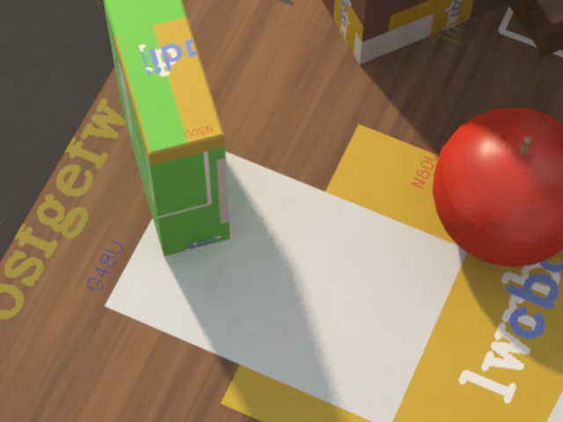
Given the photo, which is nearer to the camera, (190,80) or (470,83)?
(190,80)

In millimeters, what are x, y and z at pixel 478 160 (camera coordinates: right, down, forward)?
(75, -19, 591)

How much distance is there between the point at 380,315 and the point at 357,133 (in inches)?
3.29

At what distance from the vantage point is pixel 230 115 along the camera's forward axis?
2.169 feet

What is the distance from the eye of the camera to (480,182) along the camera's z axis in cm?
58.8

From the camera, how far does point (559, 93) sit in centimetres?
66.7

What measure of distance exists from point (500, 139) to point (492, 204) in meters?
0.026

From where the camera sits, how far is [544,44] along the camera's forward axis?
0.667 m

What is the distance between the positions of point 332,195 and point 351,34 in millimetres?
73

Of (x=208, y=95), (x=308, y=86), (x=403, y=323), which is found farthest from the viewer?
(x=308, y=86)

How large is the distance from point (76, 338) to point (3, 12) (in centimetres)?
96.5

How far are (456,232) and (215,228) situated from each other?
9.6 centimetres

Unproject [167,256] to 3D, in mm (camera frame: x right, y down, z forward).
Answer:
(-46, 18, 632)

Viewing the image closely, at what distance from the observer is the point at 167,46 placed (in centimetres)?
57.2

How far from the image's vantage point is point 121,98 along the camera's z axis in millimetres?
636

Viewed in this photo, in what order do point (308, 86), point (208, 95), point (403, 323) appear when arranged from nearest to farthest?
1. point (208, 95)
2. point (403, 323)
3. point (308, 86)

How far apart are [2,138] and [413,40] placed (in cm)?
85.5

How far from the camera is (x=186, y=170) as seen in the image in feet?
1.872

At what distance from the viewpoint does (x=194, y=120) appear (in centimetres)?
55.8

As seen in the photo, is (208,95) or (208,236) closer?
(208,95)

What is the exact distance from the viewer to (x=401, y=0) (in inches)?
25.22

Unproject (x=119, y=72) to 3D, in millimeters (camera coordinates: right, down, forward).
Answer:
(-63, -54, 606)

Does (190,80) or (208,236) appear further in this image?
(208,236)
